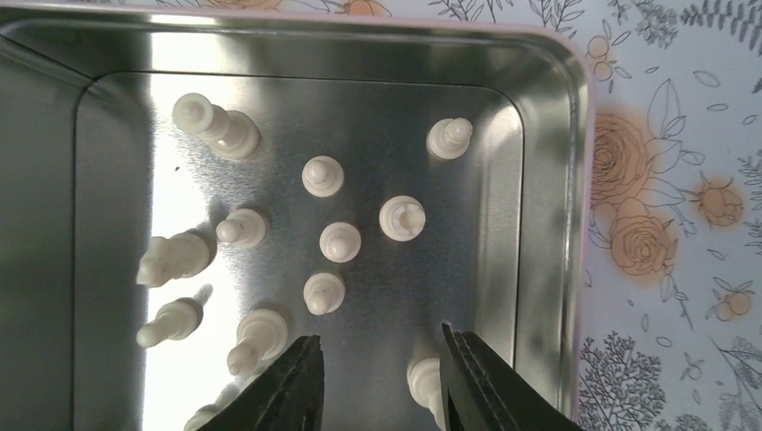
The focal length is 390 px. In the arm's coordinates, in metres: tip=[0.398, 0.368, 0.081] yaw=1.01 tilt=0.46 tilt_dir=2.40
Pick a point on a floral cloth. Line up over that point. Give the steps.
Floral cloth: at (670, 310)
Spot straight below the gripper: (379, 303)
Offset right in the image ~ 0.128 m
Offset up in the image ~ -0.007 m
Image right, in the arm's axes = (cos(yaw), sin(yaw)) = (cos(1.01), sin(1.01)) = (0.532, 0.847)
Image up, in the arm's axes = (-sin(yaw), cos(yaw)) = (-0.847, 0.532)
Move = offset right * image right + offset up * image up = 0.128 * (0.532, 0.847) + (-0.007) * (-0.847, 0.532) = (0.074, 0.105) m
Target = tip + move = (0.398, 0.368) + (0.074, 0.105) = (0.472, 0.473) m
Distance to move = sqrt(0.074**2 + 0.105**2) = 0.128 m
Lined up before the move (within 0.02 m)? 0.128 >= 0.02, so no
